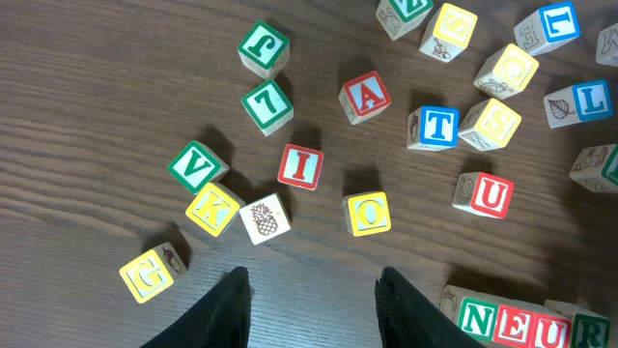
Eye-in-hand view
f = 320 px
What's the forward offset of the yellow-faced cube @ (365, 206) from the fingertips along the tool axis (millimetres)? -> 133 millimetres.
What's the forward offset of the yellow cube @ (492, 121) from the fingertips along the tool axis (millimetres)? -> 170 millimetres.
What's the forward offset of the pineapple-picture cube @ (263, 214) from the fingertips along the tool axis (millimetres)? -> 126 millimetres.
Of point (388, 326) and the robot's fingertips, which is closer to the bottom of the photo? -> Point (388, 326) is closer to the bottom edge than the robot's fingertips.
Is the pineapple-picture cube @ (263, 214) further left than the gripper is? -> yes
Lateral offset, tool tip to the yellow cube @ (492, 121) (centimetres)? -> Should be 14.4 centimetres right.
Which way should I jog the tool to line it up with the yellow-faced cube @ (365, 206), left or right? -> Right, I think.
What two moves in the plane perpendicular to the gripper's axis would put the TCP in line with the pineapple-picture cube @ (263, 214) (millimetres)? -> It's 35 millimetres left and 57 millimetres down.
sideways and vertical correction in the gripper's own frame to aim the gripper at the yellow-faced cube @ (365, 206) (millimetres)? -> You'd move 42 millimetres right and 55 millimetres down.
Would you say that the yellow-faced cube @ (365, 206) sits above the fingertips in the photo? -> Yes.
